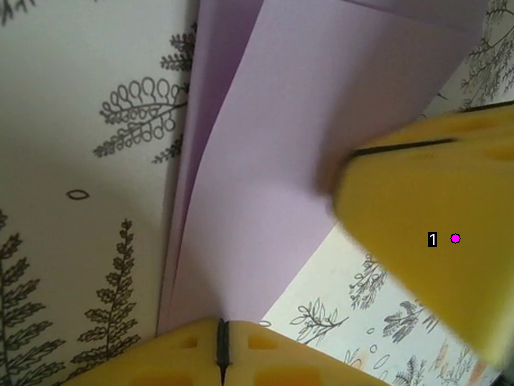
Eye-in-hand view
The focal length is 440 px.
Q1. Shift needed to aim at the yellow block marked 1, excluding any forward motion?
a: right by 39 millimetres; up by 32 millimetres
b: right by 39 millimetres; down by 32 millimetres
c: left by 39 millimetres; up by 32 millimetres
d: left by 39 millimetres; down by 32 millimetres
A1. a

